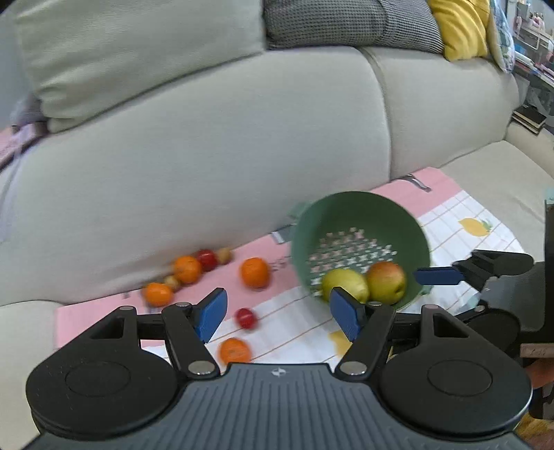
* **the green colander camera distance:** 40.9cm
* **red-yellow apple in frame:** Y
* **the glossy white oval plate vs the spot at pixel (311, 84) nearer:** Glossy white oval plate not visible
* **depth at the spot at pixel (253, 274):** 37.1cm
* **depth reading for the small red fruit at (246, 318):** 33.2cm
